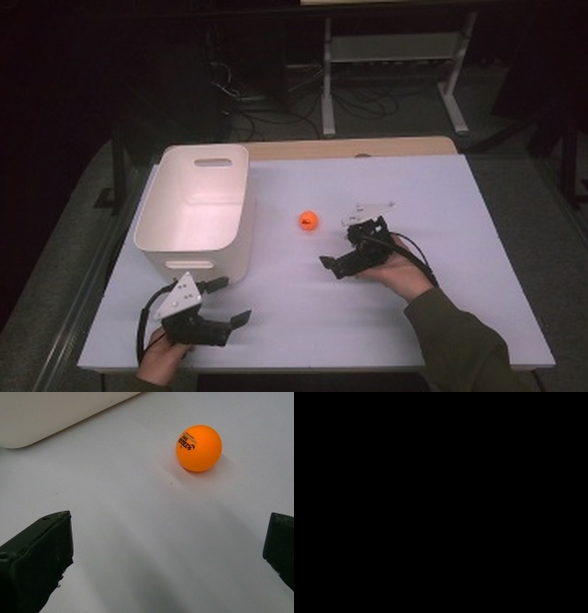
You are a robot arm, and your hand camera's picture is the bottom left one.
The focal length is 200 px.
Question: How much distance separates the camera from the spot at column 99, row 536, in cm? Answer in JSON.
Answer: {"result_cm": 15.9}

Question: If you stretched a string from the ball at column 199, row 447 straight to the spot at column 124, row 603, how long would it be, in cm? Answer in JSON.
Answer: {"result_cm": 12.8}

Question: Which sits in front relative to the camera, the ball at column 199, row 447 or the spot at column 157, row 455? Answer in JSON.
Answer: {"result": "ball at column 199, row 447"}

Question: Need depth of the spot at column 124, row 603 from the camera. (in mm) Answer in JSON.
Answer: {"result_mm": 133}

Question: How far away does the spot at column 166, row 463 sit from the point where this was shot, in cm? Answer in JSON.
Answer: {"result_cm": 19.7}

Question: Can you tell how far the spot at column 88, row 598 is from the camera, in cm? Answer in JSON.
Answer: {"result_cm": 13.6}

